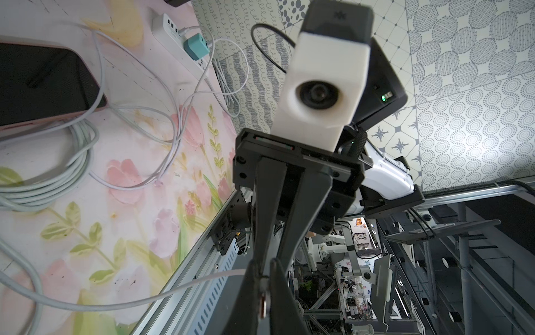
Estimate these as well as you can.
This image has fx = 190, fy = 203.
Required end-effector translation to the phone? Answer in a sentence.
It's 23.5 cm to the left, 6.5 cm up and 15.6 cm forward.
